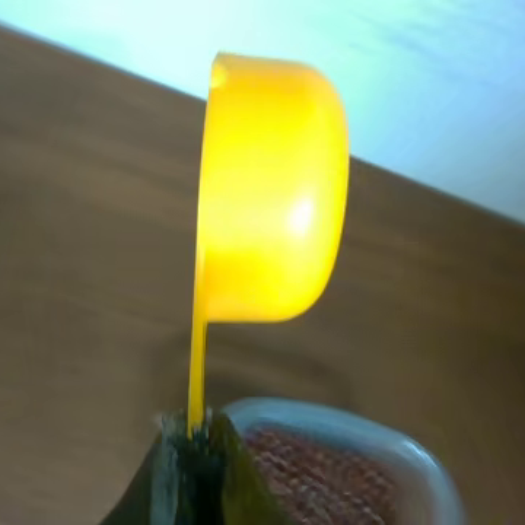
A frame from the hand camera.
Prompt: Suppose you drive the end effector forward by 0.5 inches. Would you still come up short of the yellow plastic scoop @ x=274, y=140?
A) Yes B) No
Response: A)

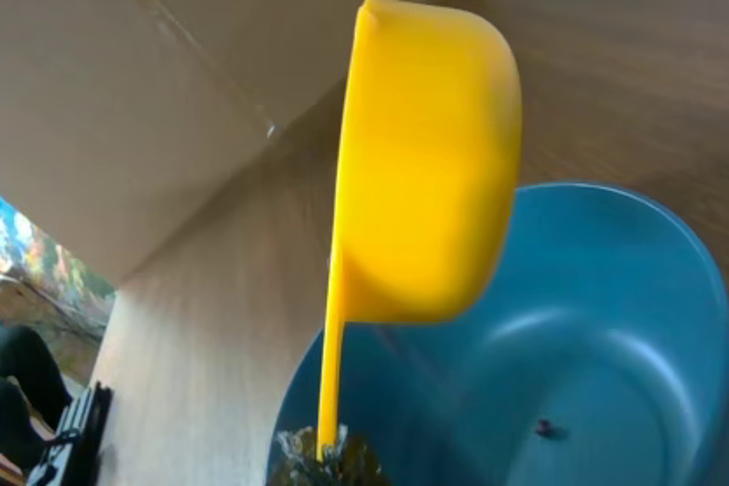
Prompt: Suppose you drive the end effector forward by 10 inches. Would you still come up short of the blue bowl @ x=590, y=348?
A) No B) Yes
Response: A)

